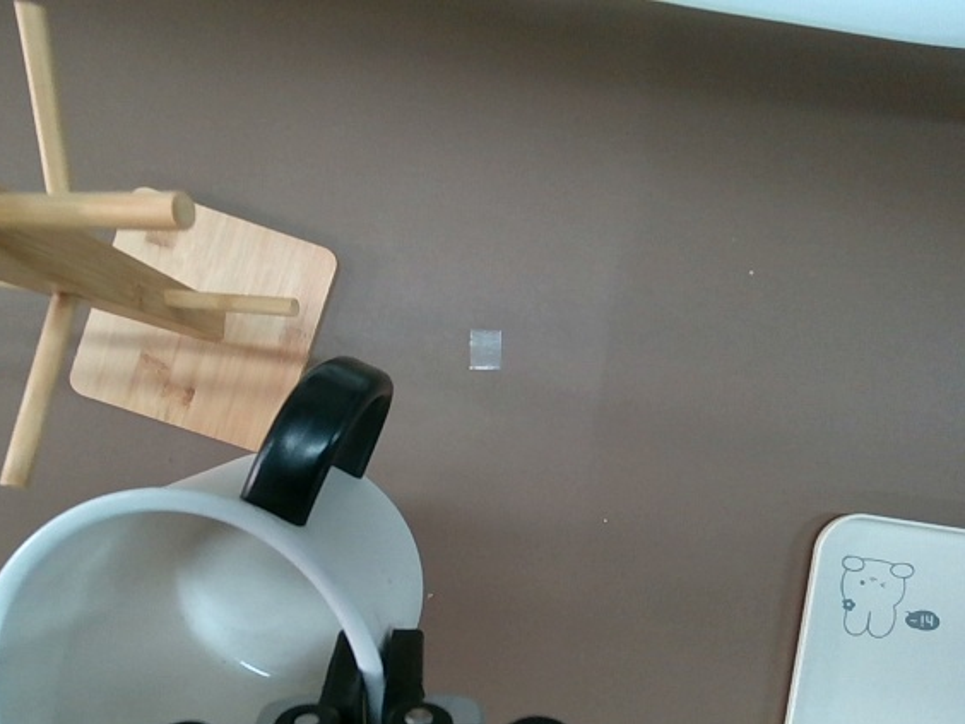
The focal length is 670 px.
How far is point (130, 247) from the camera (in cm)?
48.3
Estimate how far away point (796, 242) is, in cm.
51.5
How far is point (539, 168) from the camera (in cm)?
50.4
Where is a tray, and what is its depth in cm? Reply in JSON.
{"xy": [875, 711], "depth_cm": 52.4}
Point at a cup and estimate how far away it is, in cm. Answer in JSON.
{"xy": [195, 599], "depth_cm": 19.4}
